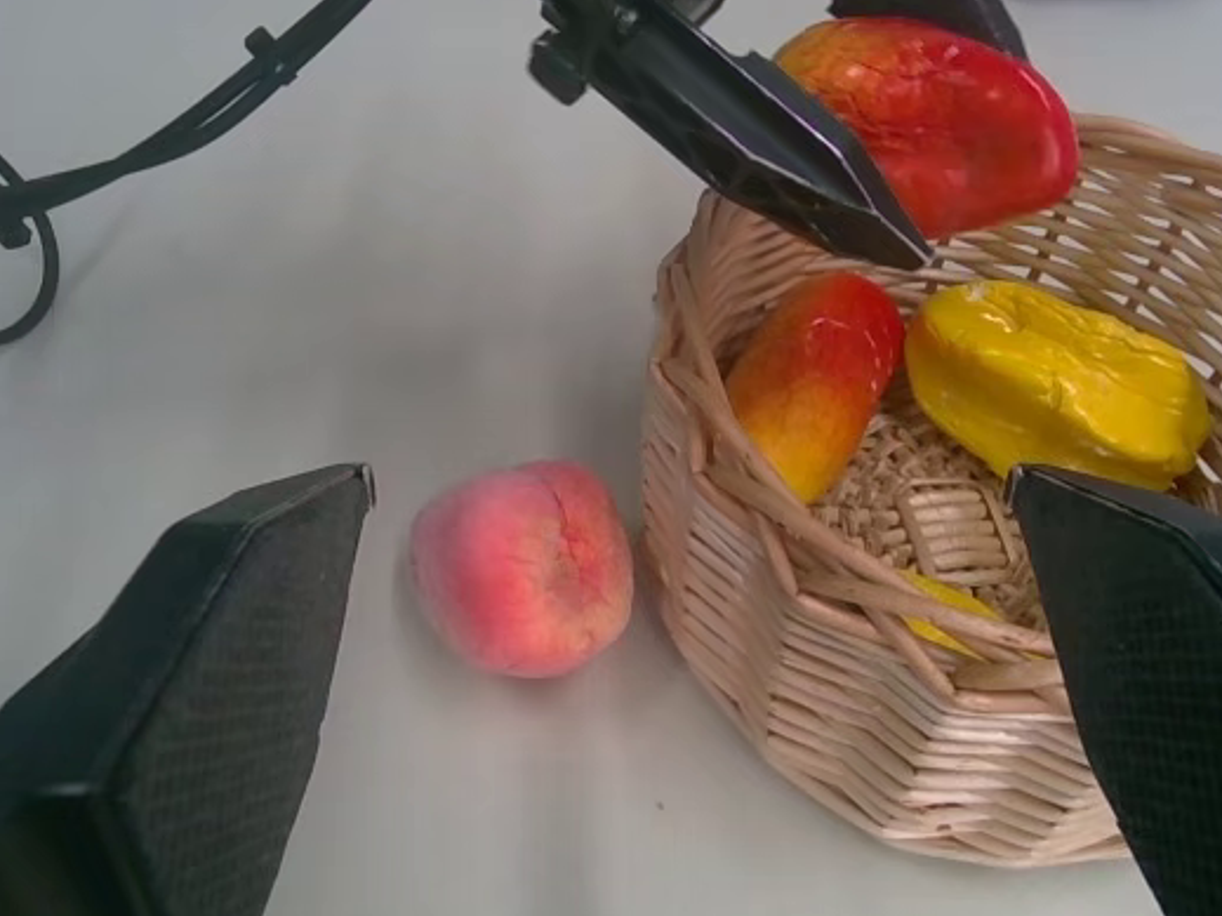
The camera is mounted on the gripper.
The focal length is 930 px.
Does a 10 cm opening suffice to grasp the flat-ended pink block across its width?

Yes.

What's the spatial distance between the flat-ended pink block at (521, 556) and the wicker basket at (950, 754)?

About 10.9 cm.

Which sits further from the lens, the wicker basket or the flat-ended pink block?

I'd go with the flat-ended pink block.

